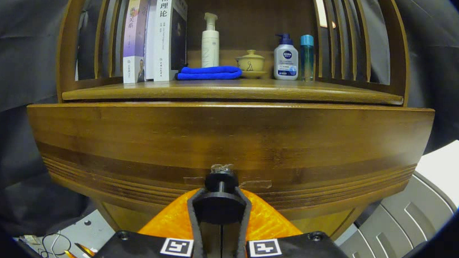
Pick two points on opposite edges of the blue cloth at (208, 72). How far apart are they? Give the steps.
Physical size ≈ 13.1 cm
Edges: (179, 72), (241, 72)
Size in the image = 241 - 179 = 62 px
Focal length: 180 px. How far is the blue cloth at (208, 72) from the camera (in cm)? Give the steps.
Distance = focal length * physical size / size in the image = 180 * 13.1 / 62 = 38.0 cm
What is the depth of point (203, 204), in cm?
11.0
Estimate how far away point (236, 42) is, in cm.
50.4
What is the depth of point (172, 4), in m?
0.311
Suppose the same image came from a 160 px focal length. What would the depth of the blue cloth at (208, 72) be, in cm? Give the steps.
Distance = focal length * physical size / size in the image = 160 * 13.1 / 62 = 33.8 cm
